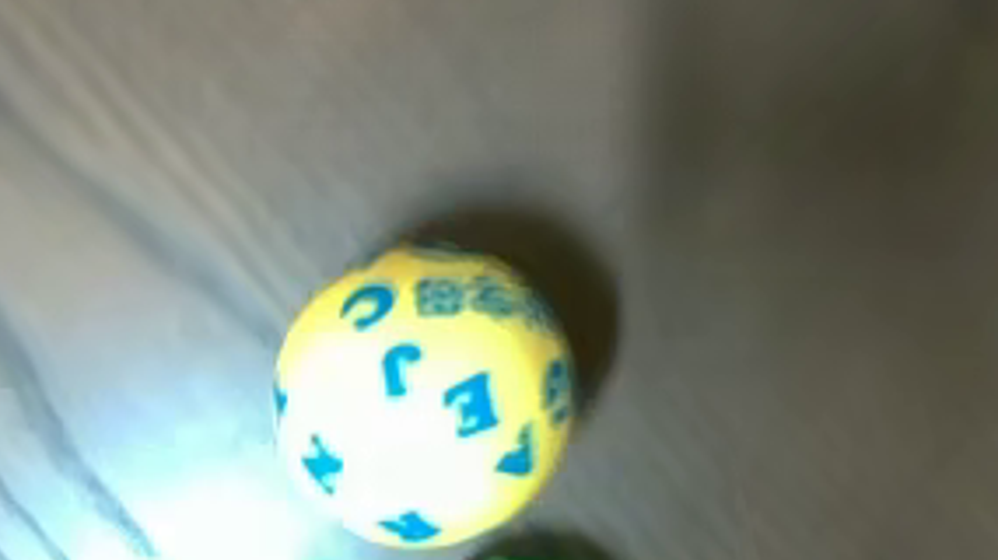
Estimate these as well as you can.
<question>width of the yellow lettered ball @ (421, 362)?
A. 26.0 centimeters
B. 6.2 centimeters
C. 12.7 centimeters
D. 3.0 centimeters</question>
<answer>B. 6.2 centimeters</answer>
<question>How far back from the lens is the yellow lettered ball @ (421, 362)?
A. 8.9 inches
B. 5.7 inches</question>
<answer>A. 8.9 inches</answer>
